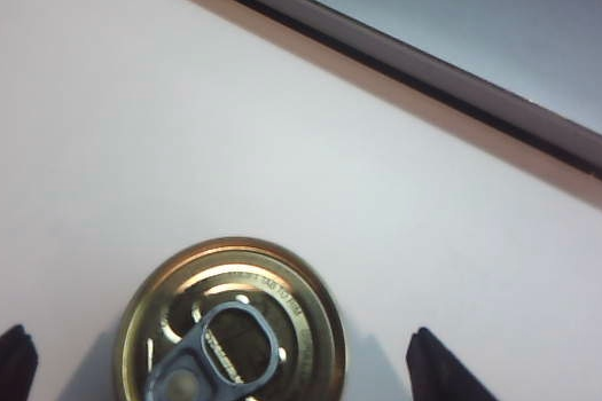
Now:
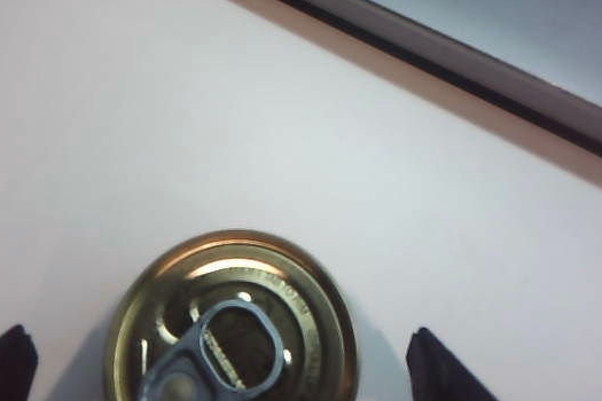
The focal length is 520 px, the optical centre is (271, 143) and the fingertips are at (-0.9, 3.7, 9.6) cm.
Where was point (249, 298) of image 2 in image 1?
[247, 300]
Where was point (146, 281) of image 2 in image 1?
[151, 285]
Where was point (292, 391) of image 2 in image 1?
[287, 385]
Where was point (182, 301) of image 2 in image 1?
[185, 303]
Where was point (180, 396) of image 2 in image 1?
[183, 391]
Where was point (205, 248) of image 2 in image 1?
[206, 253]
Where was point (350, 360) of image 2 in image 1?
[340, 356]
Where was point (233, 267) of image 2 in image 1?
[232, 272]
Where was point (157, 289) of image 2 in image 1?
[162, 292]
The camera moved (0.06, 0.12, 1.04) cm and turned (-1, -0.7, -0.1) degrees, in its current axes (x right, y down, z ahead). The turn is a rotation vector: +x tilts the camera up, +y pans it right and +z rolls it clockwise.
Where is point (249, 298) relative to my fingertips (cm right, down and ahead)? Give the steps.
In image 1: (247, 300)
Lens distortion: small
With the camera's turn undone = (247, 300) rotated by (1, 0.7, 0.1) degrees = (253, 290)
Shift in y = 290 - 298 = -8 px, too small to triangulate
Estimated depth ≈ 12.0 cm
Right of the camera = (x - centre x) · depth / focal length = (249 - 271) · 12.0 / 520 = -0.5 cm
Down from the camera = (y - centre y) · depth / focal length = (298 - 143) · 12.0 / 520 = 3.6 cm
Offset = (right, down, depth) - fingertips = (-0.5, 3.6, 12.0) - (-0.9, 3.7, 9.6) = (0.4, -0.1, 2.4) cm
Is that point where the fingertips would close? no
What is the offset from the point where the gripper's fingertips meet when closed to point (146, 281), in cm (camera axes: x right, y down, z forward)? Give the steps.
In image 1: (151, 285)
Lens distortion: small
With the camera's turn undone = (151, 285) rotated by (1, 0.7, 0.1) degrees = (158, 275)
Shift in x = 158 - 146 = 12 px
Pixels from centre = 158 - 271 = -113 px
Depth = (focal length · move right - pixels from centre · move ahead) / shift = (520 · 0.06 - (-113) · 1.04) / 12 = (31.2 - (-117.52)) / 12 = 148.72 / 12 = 12.4 cm
Right of the camera = (x - centre x) · depth / focal length = (146 - 271) · 12.4 / 520 = -3.0 cm
Down from the camera = (y - centre y) · depth / focal length = (281 - 143) · 12.4 / 520 = 3.3 cm
Offset = (right, down, depth) - fingertips = (-3.0, 3.3, 12.4) - (-0.9, 3.7, 9.6) = (-2.1, -0.4, 2.8) cm
Is that point where the fingertips would close? no
